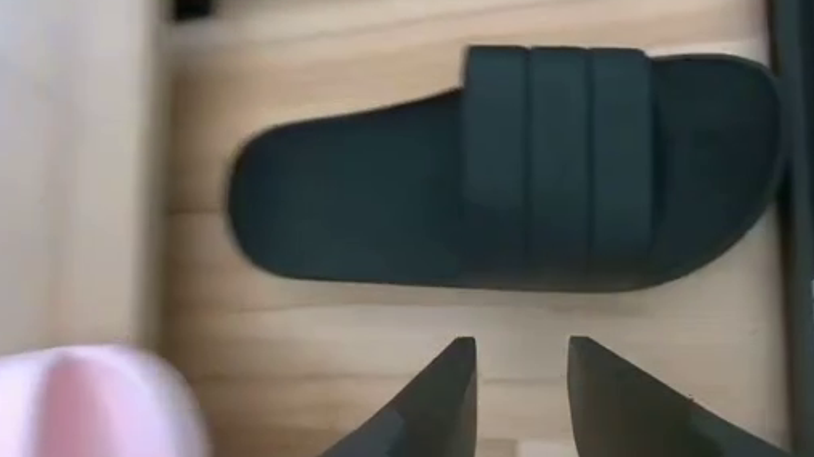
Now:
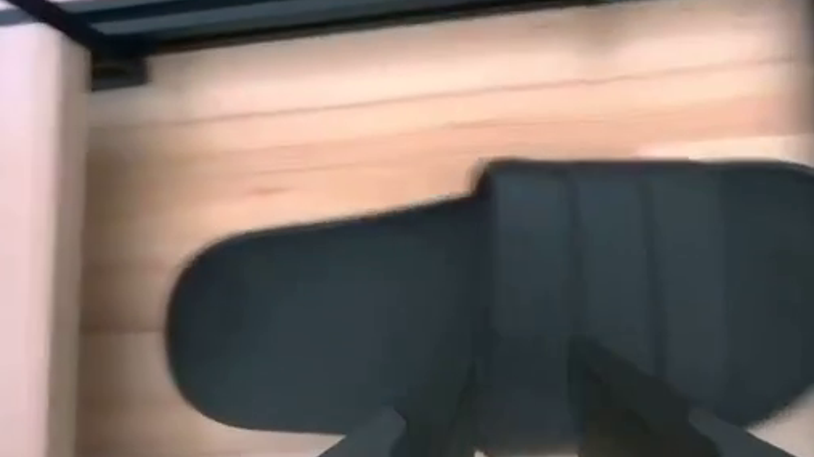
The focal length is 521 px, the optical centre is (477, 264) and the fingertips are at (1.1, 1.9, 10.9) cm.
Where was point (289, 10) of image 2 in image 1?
out of view
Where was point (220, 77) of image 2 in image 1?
[269, 8]
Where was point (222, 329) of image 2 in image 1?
[269, 200]
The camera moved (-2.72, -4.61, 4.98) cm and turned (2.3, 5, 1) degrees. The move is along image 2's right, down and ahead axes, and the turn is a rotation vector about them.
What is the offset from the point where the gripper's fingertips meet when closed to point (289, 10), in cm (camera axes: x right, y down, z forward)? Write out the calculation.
Match in image 1: out of view, so can't triangulate
Estimated depth ≈ 22.2 cm
Right of the camera ≈ -8.1 cm
Down from the camera ≈ -11.0 cm
From the fingertips = (right, down, depth) - fingertips = (-8.1, -11.0, 22.2) - (1.1, 1.9, 10.9) = (-9.2, -12.9, 11.3) cm
Between the fingers? no
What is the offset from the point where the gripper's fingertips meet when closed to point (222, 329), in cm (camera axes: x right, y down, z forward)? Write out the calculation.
Match in image 1: (269, 200)
Lens distortion: small
With the camera's turn undone = (269, 200) rotated by (-2.3, -5, -1) degrees = (214, 223)
Shift in y = 223 - 329 = -106 px
Pixels from centre = 223 - 264 = -41 px
Depth = (focal length · move down - pixels from centre · move ahead) / shift = (521 · (-4.61) - (-41) · 4.98) / (-106) = (-2401.81 - (-204.18)) / (-106) = -2197.63 / (-106) = 20.7 cm
Right of the camera = (x - centre x) · depth / focal length = (222 - 477) · 20.7 / 521 = -10.1 cm
Down from the camera = (y - centre y) · depth / focal length = (329 - 264) · 20.7 / 521 = 2.6 cm
From the fingertips = (right, down, depth) - fingertips = (-10.1, 2.6, 20.7) - (1.1, 1.9, 10.9) = (-11.2, 0.7, 9.8) cm
Between the fingers? no
